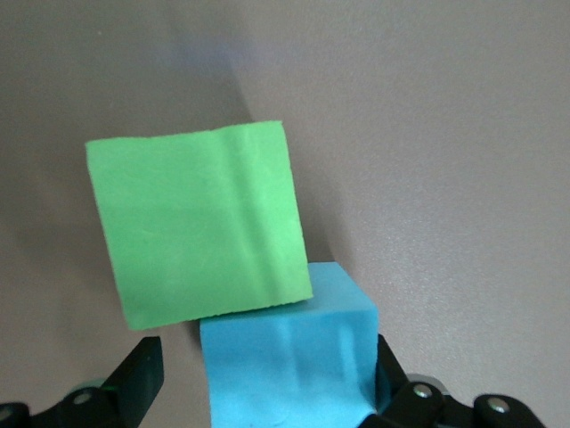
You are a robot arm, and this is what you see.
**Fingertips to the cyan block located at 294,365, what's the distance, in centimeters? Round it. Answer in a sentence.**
Measured from the fingertips, the cyan block located at 294,365 is 5 centimetres away.

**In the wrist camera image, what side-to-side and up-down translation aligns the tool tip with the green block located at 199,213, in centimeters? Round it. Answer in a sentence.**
To face the green block located at 199,213 head-on, the hand should translate 2 centimetres to the left and 7 centimetres up.

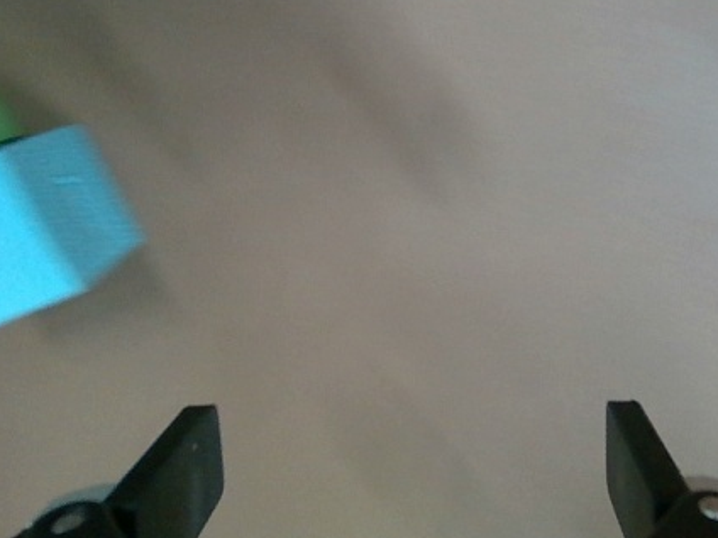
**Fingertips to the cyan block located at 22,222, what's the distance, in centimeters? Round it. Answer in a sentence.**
Measured from the fingertips, the cyan block located at 22,222 is 17 centimetres away.

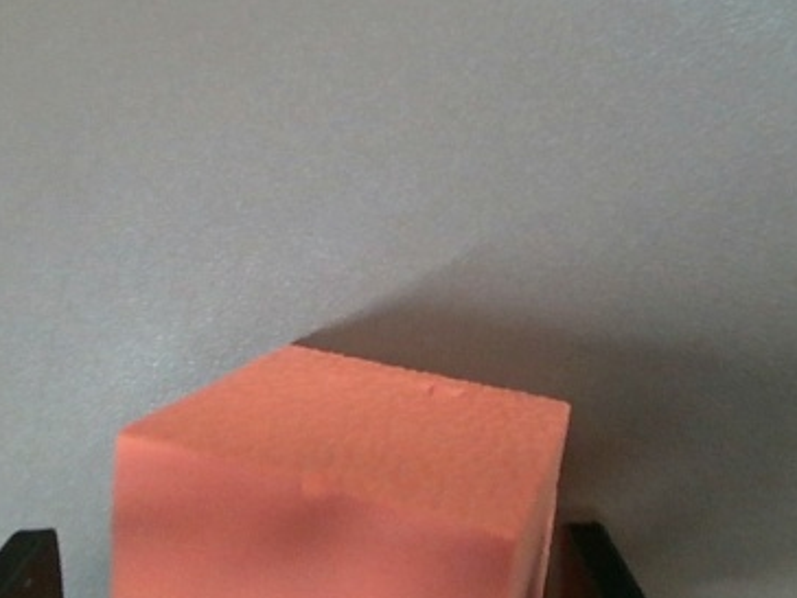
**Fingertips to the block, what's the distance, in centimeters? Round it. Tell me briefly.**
Measured from the fingertips, the block is 6 centimetres away.

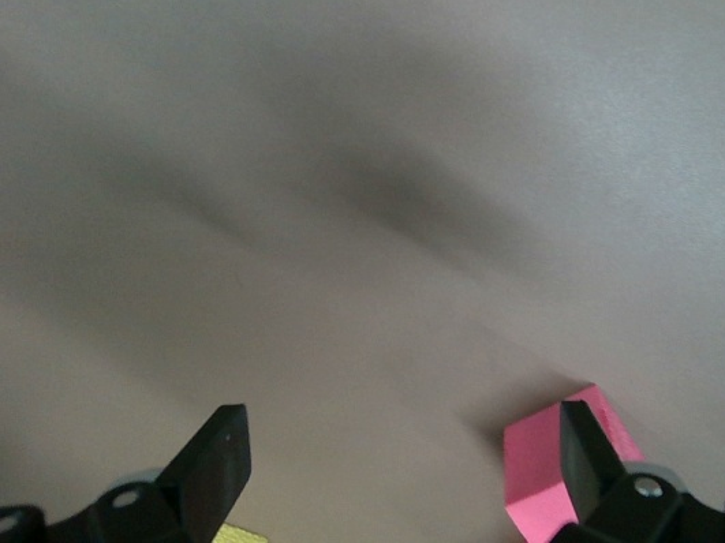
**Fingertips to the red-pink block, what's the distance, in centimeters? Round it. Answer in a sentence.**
Measured from the fingertips, the red-pink block is 12 centimetres away.

